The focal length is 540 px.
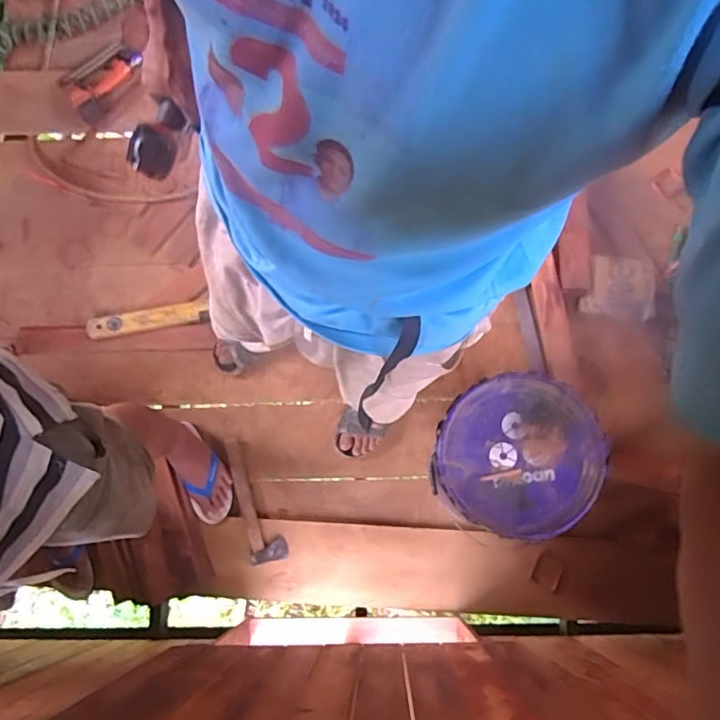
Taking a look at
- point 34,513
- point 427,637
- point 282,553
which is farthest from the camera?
point 282,553

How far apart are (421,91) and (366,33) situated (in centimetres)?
2.9

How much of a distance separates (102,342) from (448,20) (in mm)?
1466

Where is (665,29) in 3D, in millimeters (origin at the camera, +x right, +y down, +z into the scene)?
(92, -98, 174)

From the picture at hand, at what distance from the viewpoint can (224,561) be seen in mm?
1270

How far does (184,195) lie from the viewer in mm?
1557

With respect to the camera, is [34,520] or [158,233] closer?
[34,520]

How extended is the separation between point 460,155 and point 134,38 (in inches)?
68.26

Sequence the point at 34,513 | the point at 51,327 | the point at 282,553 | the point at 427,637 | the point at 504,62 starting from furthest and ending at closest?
the point at 51,327 → the point at 282,553 → the point at 427,637 → the point at 34,513 → the point at 504,62

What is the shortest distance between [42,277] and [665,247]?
5.540 ft

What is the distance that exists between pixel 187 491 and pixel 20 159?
1.06m

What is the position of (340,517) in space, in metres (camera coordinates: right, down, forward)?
(-0.048, 0.402, 1.332)

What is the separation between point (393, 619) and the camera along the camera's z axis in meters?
1.20

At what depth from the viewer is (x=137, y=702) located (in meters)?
0.62

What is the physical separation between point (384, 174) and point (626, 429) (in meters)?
1.26

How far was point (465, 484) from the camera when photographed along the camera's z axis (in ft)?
3.20

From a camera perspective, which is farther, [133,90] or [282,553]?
[133,90]

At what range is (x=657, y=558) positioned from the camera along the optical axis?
1192 mm

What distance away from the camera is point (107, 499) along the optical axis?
665 millimetres

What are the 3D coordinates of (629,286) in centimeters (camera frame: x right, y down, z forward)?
(68.2, -18.0, 138.8)

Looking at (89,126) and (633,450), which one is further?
(89,126)

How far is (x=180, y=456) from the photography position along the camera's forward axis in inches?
52.87

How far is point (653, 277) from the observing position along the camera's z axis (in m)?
1.42
